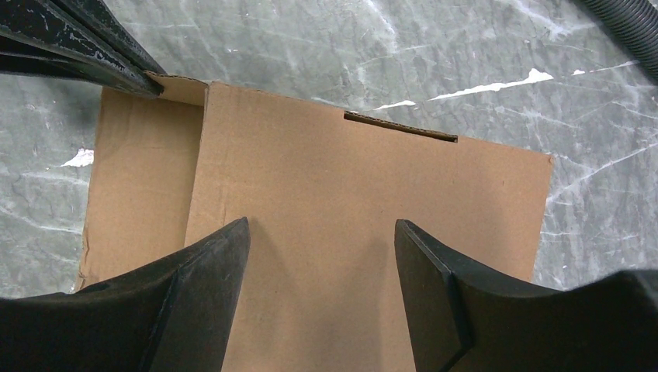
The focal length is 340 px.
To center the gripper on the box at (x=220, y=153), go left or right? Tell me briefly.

Aligning the TCP with the box at (x=220, y=153) requires a shift to the left.

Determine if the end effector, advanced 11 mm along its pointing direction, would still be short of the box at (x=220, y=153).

yep

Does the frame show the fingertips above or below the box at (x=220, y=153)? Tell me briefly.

The fingertips appear below the box at (x=220, y=153) in the frame.

